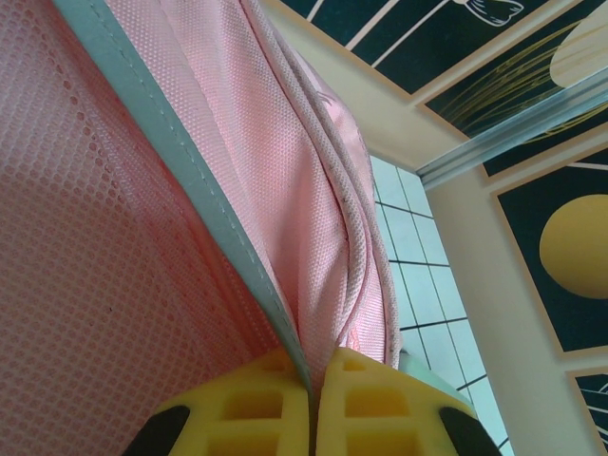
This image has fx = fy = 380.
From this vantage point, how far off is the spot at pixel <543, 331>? 67.3 centimeters
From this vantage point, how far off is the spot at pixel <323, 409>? 6.3 centimeters
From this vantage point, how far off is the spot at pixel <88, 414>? 11.4 centimeters
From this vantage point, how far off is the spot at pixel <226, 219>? 8.0 centimeters
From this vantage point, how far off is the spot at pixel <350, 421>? 6.0 centimeters
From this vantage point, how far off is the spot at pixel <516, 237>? 72.1 centimeters
